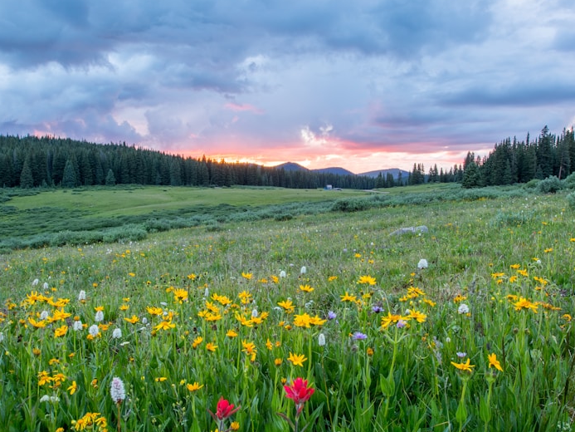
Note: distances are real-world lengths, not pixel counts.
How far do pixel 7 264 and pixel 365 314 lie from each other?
14166mm

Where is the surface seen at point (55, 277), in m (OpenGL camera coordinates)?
(-5.36, -1.44, -9.57)

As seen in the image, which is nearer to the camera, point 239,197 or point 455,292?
point 455,292

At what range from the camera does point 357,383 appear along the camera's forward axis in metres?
2.30

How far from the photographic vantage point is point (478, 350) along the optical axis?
2651 mm

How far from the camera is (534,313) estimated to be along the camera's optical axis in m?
3.15

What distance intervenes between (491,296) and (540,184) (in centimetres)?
3676

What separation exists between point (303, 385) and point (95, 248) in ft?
63.6

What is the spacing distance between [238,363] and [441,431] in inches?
48.4

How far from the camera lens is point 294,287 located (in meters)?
5.15

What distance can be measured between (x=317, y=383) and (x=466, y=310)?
1117 millimetres

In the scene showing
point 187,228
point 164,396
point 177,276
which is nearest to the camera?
point 164,396

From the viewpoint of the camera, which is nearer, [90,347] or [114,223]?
[90,347]

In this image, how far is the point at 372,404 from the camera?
1774 millimetres

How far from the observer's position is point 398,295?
4.82m

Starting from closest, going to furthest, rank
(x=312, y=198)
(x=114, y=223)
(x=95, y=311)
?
(x=95, y=311), (x=114, y=223), (x=312, y=198)

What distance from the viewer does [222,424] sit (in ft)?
4.67

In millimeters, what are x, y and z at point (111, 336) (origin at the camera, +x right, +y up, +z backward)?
(-1511, -1044, -3545)

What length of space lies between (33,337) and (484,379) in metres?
3.12

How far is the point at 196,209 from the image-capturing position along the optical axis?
54.9 m

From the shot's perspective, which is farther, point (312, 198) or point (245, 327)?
point (312, 198)

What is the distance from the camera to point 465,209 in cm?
1983

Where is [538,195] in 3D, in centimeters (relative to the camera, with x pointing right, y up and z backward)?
(1603, 125, -2647)
